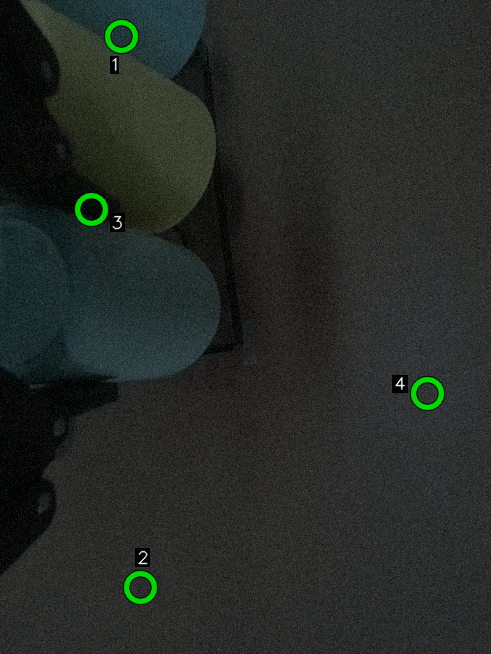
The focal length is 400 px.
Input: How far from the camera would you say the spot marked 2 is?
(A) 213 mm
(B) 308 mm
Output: (B)
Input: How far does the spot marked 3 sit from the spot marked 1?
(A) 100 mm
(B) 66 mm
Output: (A)
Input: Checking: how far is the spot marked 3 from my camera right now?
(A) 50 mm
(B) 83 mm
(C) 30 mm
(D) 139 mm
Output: (D)
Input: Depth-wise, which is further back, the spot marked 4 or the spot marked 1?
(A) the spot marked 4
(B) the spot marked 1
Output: (A)
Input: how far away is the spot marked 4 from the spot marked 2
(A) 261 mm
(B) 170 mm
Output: (A)
